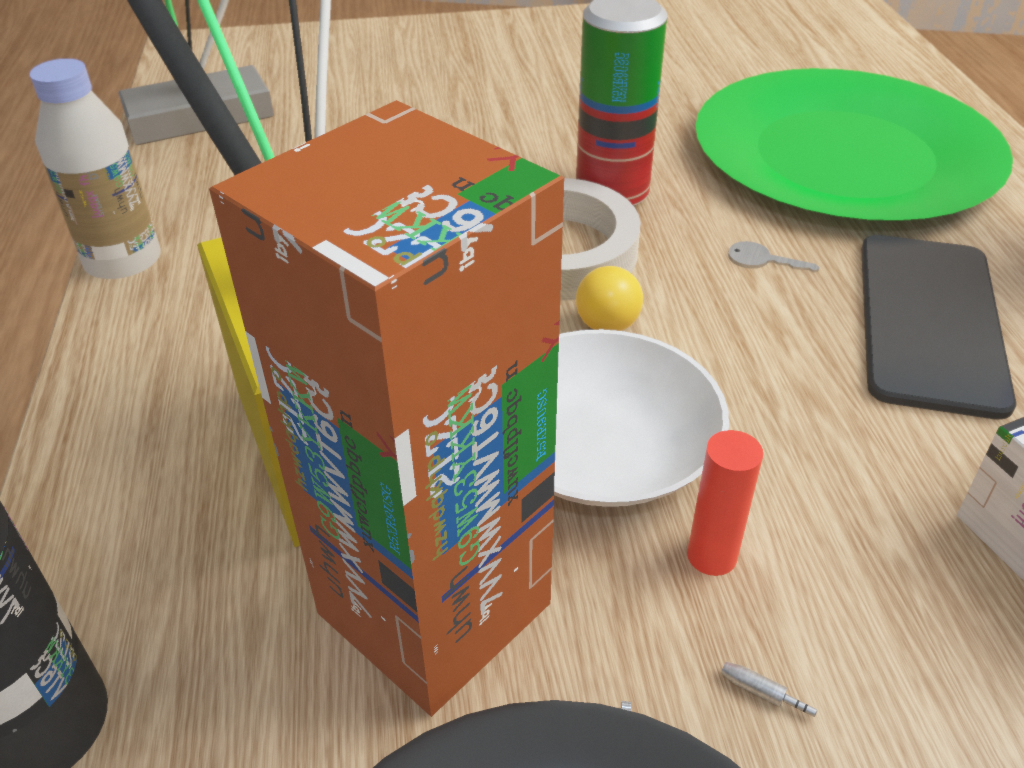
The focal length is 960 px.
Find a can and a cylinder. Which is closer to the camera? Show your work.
Can: at (620, 94), depth ≈ 61.5 cm
Cylinder: at (724, 501), depth ≈ 41.5 cm
Depths: 41.5 < 61.5
Answer: cylinder
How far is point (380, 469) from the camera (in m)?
0.305
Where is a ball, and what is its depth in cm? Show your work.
Pixel: (609, 299)
Opposite edges: (576, 298), (642, 298)
Size in pixels = 642 - 576 = 66 px
Real size ≈ 3.8 cm
Depth = focal length · real size / size in pixels = 960 · 3.8 / 66 = 55.3 cm
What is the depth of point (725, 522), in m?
0.424
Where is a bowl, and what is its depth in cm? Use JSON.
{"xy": [630, 418], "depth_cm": 52.1}
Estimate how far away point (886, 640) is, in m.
0.424
